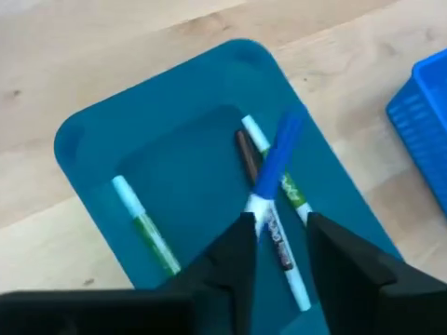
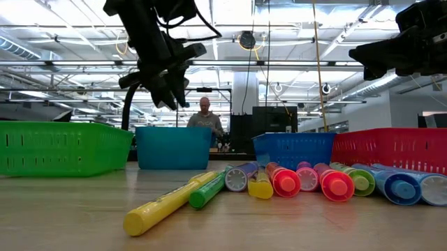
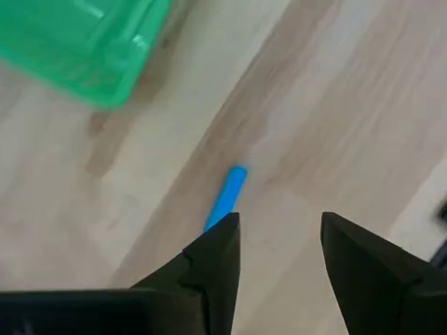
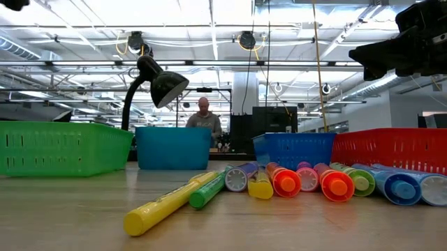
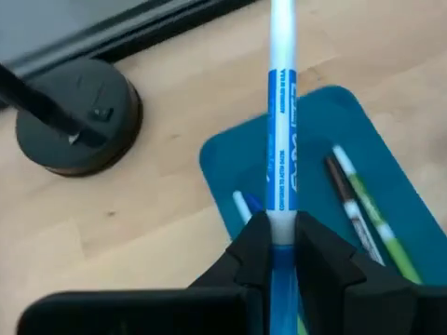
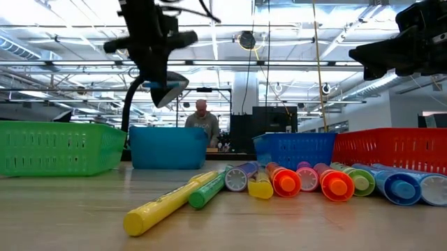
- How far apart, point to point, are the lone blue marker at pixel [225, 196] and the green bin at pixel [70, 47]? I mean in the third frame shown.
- They're about 115 mm apart.
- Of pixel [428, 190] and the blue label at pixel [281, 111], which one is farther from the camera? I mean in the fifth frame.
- Pixel [428, 190].
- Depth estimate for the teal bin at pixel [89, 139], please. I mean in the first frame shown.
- Approximately 165 mm.
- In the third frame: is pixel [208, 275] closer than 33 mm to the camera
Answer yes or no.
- no
